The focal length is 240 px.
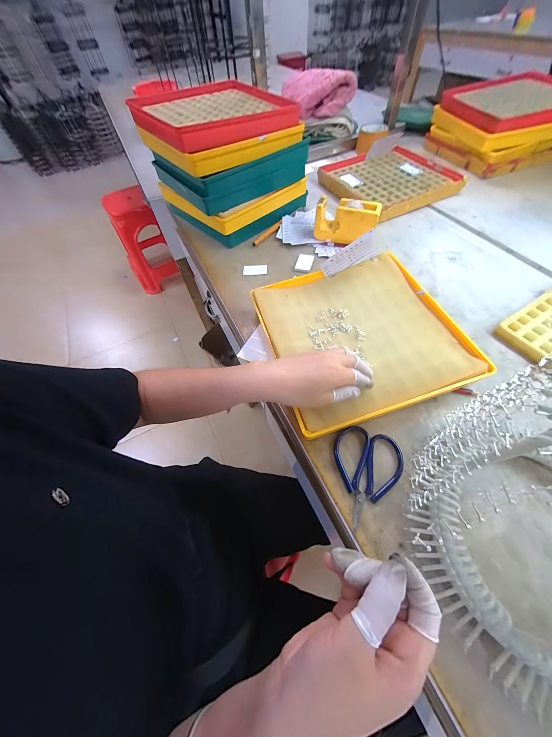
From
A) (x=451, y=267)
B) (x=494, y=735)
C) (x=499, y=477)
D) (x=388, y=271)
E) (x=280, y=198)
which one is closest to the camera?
(x=494, y=735)

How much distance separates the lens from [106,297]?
1657 mm

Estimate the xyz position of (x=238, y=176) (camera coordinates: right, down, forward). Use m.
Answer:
(-0.075, -0.379, 0.480)

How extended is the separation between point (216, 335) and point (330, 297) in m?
0.679

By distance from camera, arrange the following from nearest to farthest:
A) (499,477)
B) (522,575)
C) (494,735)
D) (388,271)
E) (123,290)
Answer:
1. (494,735)
2. (522,575)
3. (499,477)
4. (388,271)
5. (123,290)

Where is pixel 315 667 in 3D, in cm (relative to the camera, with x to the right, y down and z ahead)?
(2.4, 17.8, 14.4)

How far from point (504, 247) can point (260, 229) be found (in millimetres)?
542

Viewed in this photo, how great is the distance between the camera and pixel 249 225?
0.558 metres

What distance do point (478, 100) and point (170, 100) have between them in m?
0.864

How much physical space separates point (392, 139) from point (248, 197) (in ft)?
1.653

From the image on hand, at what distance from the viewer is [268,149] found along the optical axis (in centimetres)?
49.2

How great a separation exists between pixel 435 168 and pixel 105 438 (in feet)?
3.199

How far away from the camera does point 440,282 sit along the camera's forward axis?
476 mm

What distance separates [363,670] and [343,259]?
46.0 centimetres

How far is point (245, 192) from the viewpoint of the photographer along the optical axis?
0.513m

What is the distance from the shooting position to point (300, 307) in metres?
0.410

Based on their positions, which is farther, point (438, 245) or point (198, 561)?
point (438, 245)

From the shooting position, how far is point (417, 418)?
33.7 centimetres

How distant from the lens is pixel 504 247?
1.723 feet

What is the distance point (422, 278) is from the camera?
0.481 meters

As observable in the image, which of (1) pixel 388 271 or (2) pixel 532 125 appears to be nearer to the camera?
(1) pixel 388 271

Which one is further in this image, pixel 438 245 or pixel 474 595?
pixel 438 245

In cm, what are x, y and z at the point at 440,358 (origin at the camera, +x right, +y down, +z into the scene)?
(23.2, -1.4, 34.2)
